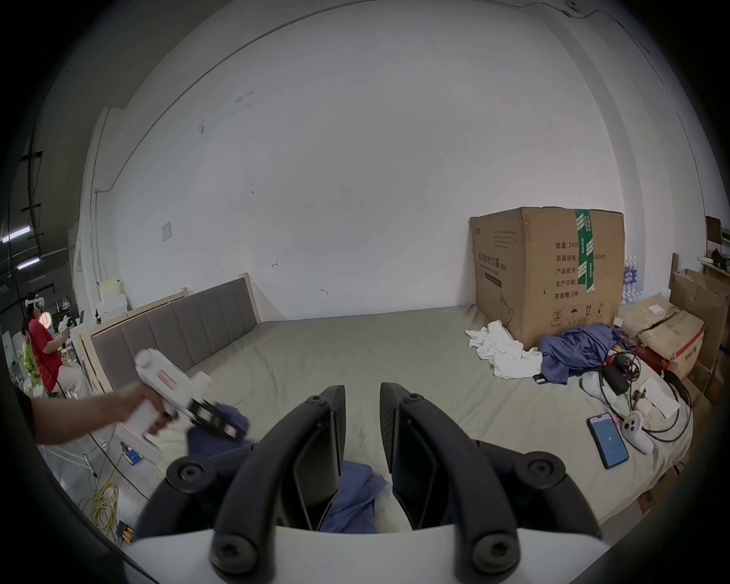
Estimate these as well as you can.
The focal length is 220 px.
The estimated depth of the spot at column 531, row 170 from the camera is 903 millimeters.
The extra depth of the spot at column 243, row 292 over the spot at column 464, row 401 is 876 millimeters.
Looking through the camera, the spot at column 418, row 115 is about 959 millimeters away.
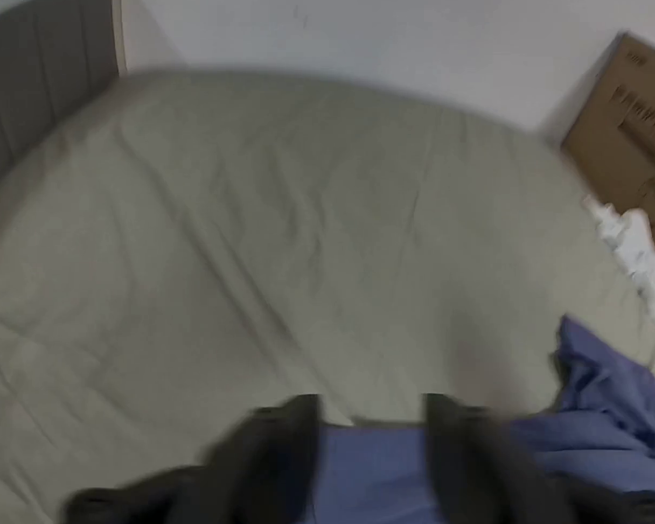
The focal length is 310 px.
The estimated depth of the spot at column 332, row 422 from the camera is 232 millimeters.
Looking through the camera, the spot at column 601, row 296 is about 363 millimeters away.
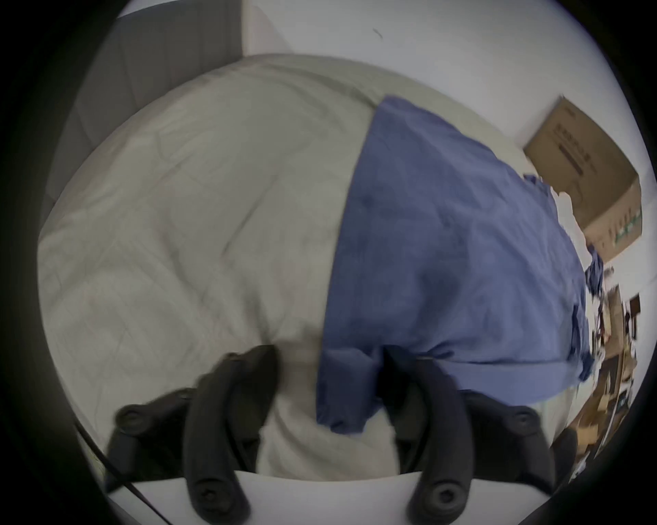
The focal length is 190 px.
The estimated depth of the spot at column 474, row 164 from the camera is 202 millimeters.
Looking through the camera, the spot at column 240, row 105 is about 179 millimeters away.
